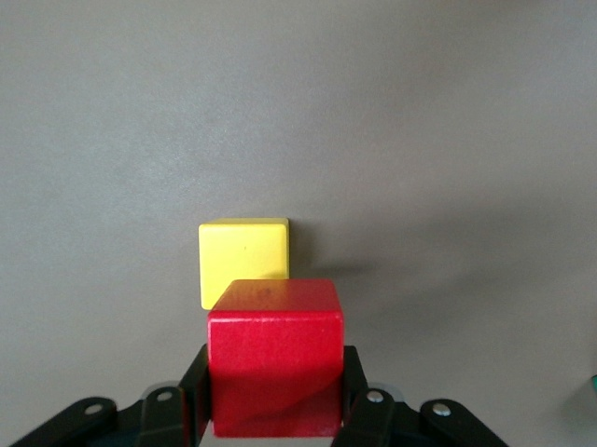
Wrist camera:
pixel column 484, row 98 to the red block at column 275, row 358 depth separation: 10.9 cm.
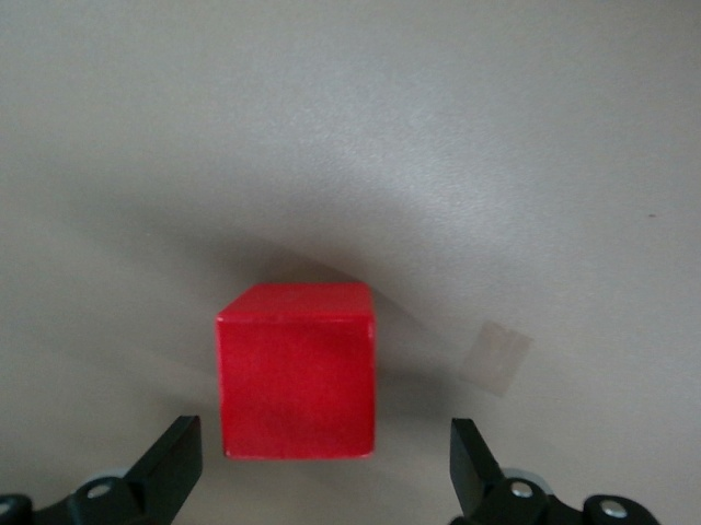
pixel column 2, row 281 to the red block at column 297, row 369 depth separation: 4.3 cm.
